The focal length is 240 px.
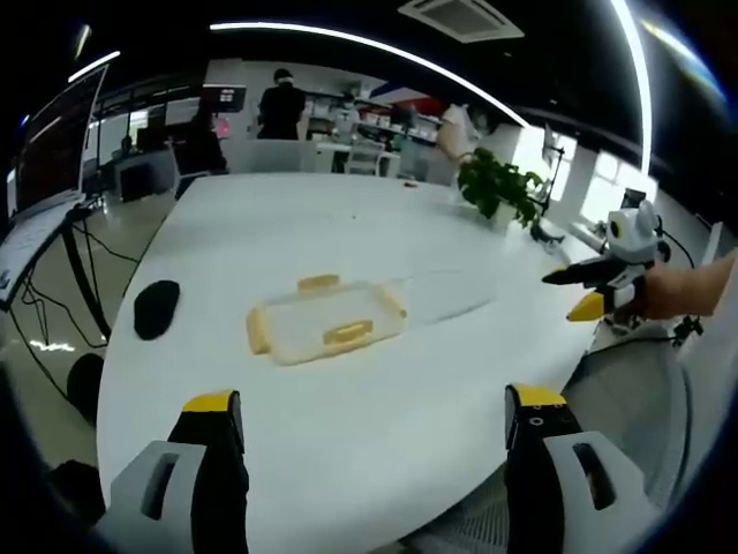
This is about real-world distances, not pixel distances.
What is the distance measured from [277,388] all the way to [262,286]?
16.8 cm

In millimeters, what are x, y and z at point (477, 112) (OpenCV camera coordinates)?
(725, -1171, 1332)

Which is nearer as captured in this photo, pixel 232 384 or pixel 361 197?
pixel 232 384

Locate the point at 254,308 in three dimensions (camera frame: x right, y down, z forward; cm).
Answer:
(-15.6, 3.9, 28.8)

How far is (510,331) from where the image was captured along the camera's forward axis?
13.85 inches

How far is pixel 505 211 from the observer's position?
779 mm

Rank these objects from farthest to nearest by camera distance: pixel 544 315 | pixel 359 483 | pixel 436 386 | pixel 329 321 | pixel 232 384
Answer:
pixel 544 315
pixel 329 321
pixel 436 386
pixel 232 384
pixel 359 483

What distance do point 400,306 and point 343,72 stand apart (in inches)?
201.12

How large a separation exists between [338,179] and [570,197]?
497.9 cm

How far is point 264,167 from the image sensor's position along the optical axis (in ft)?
3.11

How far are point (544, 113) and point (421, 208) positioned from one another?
527.7cm

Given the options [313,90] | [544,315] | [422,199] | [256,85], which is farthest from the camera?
[313,90]

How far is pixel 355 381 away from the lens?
238mm

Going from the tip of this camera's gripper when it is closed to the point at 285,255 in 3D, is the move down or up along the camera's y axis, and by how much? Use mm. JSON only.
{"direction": "up", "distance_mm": 90}

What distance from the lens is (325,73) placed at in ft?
11.08

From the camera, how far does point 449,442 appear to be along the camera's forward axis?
19.1 centimetres

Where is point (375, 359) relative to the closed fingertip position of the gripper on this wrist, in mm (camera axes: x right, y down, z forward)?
(2, 41, 143)

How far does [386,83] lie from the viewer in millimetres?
3821

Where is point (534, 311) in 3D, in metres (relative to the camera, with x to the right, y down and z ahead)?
(0.322, 0.066, 0.419)

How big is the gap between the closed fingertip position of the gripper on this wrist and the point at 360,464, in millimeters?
115

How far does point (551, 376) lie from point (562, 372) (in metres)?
0.04

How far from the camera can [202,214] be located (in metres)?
0.50

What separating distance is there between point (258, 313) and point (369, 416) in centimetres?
18.3

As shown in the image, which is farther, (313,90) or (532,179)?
(313,90)

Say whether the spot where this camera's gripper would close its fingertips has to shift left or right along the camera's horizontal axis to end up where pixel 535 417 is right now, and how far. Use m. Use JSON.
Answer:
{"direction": "right", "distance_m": 0.065}

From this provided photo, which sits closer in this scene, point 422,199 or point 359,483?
point 359,483

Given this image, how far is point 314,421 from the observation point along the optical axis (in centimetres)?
19.0
